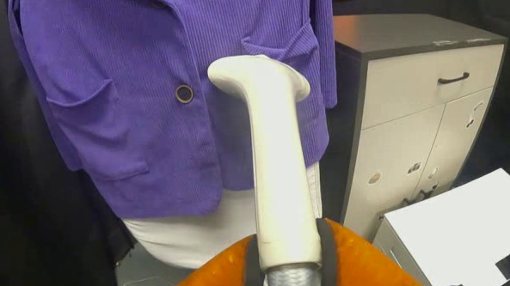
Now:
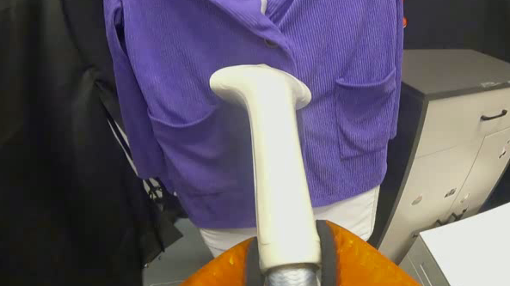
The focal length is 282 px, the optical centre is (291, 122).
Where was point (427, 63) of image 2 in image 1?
[371, 24]
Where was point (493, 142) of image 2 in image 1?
[457, 109]
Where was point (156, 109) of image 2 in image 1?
[51, 90]
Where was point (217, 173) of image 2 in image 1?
[122, 156]
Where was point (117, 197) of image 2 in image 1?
[76, 195]
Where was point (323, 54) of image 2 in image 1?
[222, 11]
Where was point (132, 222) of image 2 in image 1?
[94, 219]
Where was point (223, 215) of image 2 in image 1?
[141, 202]
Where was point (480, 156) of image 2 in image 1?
[444, 126]
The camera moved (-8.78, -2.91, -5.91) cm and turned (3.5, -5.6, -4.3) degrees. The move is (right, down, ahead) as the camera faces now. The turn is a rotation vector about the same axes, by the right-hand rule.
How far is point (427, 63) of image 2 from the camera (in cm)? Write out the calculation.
In image 1: (371, 24)
Lens distortion: too large to triangulate
Depth ≈ 65.3 cm
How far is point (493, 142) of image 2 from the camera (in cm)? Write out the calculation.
In image 1: (457, 109)
Lens distortion: too large to triangulate
Depth ≈ 66.7 cm
